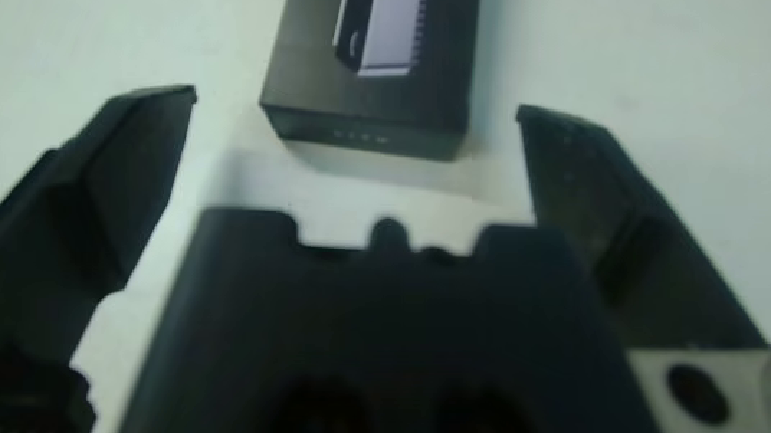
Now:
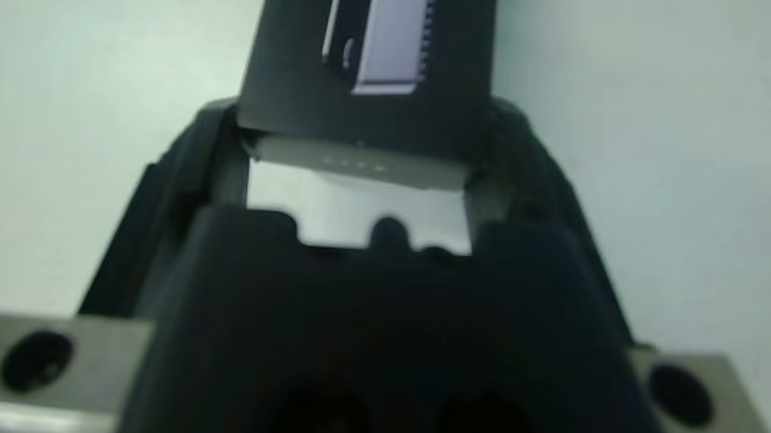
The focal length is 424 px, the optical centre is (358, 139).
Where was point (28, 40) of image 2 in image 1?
[2, 10]
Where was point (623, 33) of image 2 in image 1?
out of view
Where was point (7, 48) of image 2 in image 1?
out of view
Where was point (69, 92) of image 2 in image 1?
[31, 52]
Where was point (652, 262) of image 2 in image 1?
[762, 211]
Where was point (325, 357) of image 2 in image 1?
on the gripper
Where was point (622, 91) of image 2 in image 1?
[657, 37]
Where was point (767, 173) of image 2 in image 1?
out of view
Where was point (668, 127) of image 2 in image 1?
[720, 68]
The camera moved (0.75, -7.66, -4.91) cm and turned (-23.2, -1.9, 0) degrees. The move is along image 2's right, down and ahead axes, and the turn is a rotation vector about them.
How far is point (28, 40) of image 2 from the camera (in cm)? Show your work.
Match in image 1: (2, 10)
Lens distortion: small
Without the rotation = (2, 10) rotated by (23.2, 1.9, 0) degrees = (-57, -210)
Shift in y = -210 - 40 = -250 px
Pixels from centre = -210 - 139 = -349 px
Depth = (focal length * move down - pixels from centre * move ahead) / shift = (424 * (-7.66) - (-349) * (-4.91)) / (-250) = (-3247.84 - 1713.59) / (-250) = -4961.43 / (-250) = 19.8 cm
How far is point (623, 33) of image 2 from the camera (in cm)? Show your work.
Match in image 1: out of view, so can't triangulate
Depth ≈ 17.9 cm
